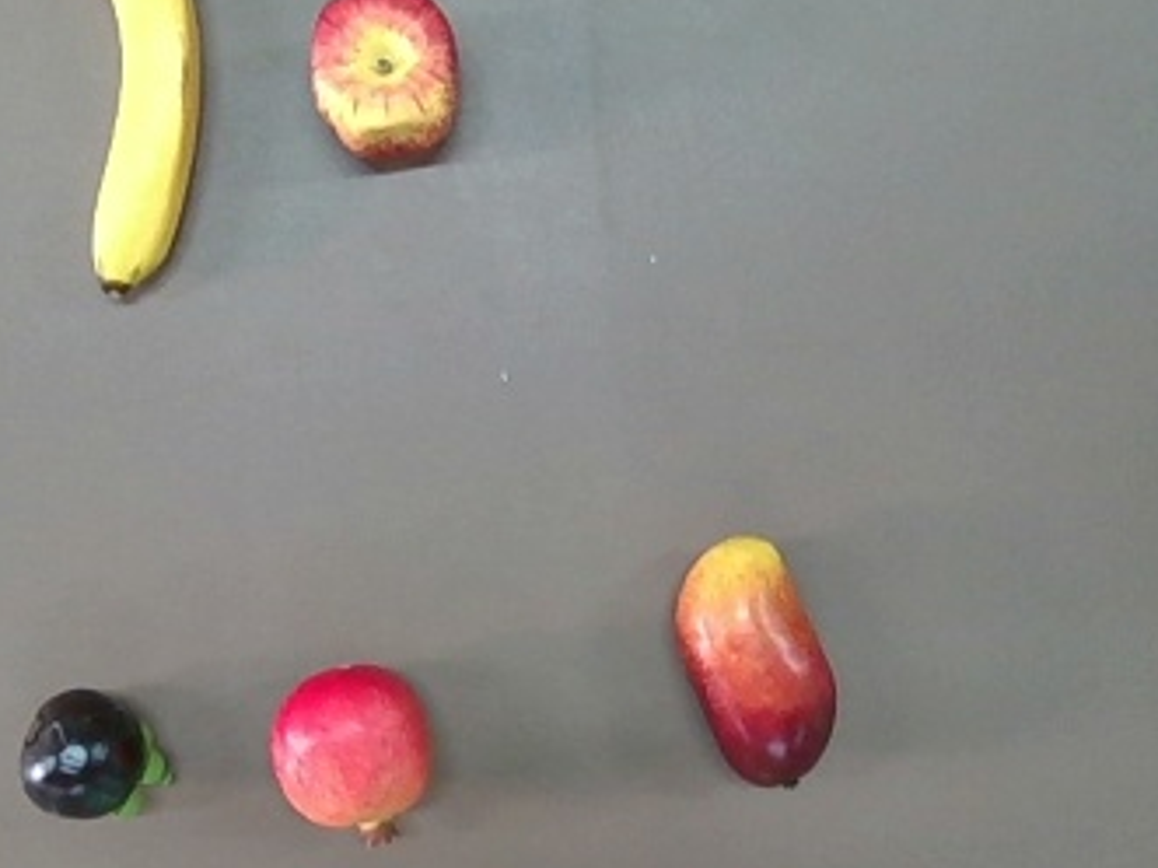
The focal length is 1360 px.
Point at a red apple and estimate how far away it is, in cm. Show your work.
Position in the image: (386, 64)
Edges: (313, 75), (456, 75)
Span in the image = 456 - 313 = 143 px
Real span ≈ 6.1 cm
Distance from the camera = focal length · real span / span in the image = 1360 · 6.1 / 143 = 58.0 cm
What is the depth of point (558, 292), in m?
0.648
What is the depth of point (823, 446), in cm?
66.0
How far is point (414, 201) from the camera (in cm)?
64.1
